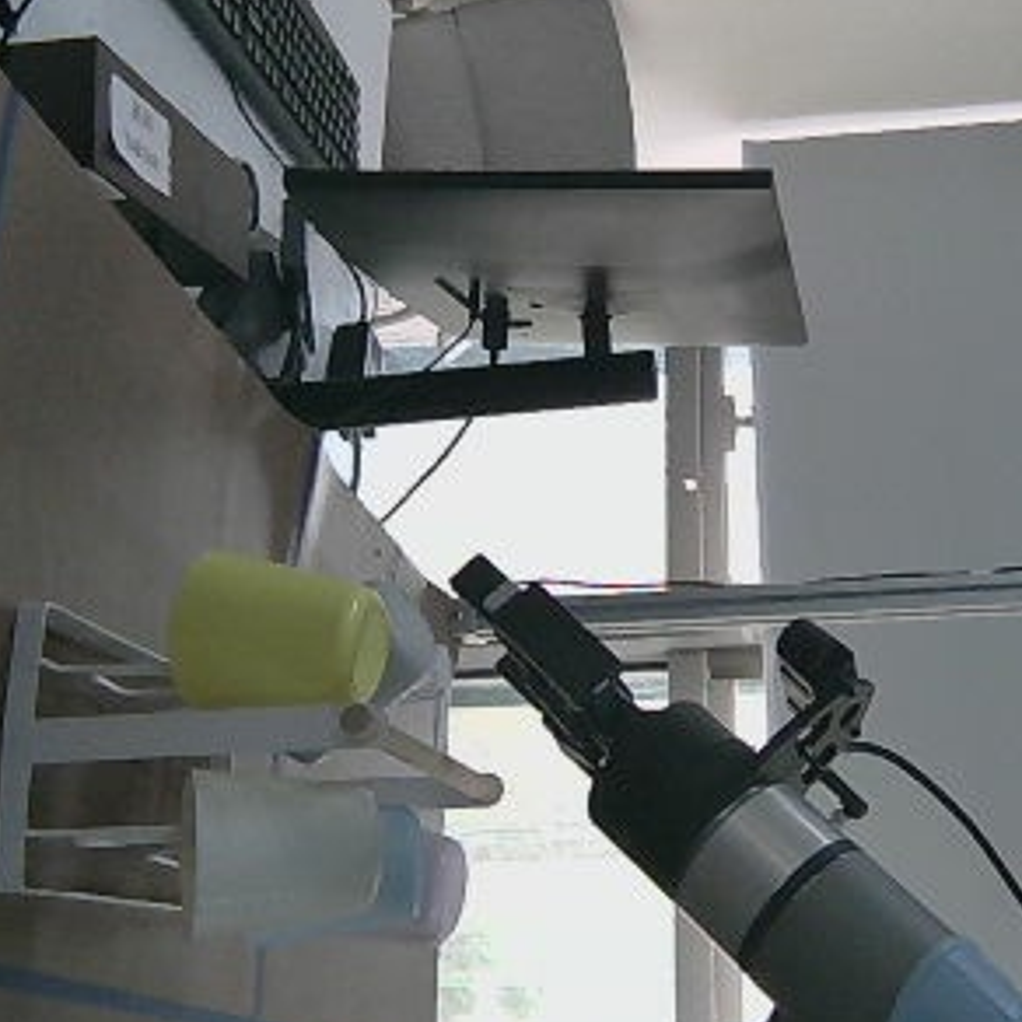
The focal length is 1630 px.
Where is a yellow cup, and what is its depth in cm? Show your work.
Position in the image: (264, 631)
Edge pixels: (169, 630), (386, 630)
Apparent size = 386 - 169 = 217 px
Physical size ~ 10.0 cm
Distance from the camera = focal length * physical size / apparent size = 1630 * 10.0 / 217 = 75.1 cm
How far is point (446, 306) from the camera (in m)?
1.294
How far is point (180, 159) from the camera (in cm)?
105.7
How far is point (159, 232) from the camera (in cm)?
105.1
